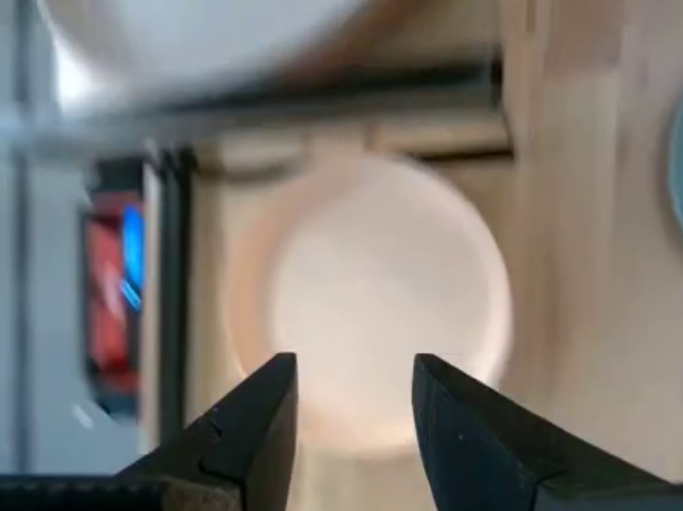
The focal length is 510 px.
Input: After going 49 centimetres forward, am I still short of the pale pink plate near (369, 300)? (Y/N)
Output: N
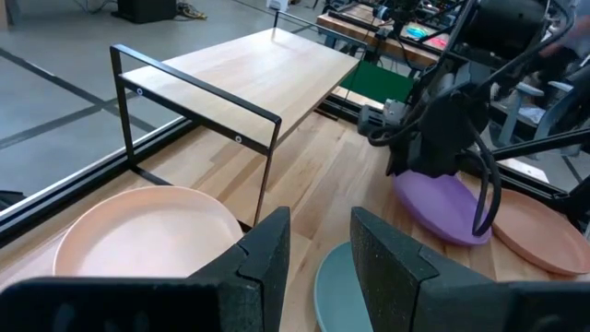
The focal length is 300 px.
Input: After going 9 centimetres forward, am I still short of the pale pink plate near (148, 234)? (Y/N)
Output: Y
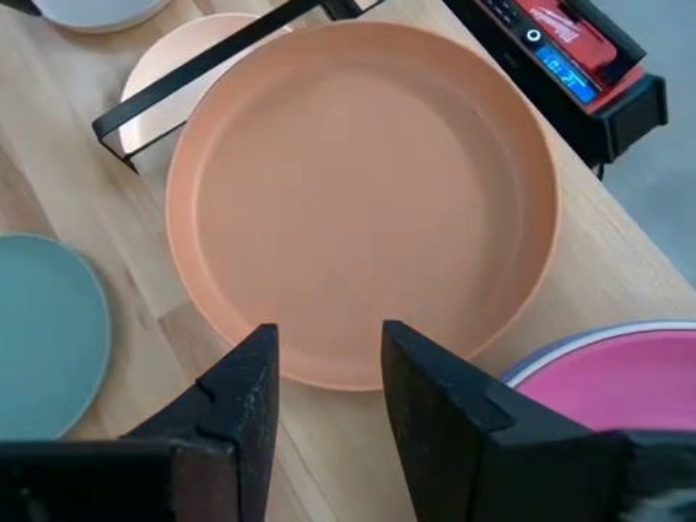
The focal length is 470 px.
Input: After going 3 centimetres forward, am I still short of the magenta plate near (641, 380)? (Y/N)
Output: Y
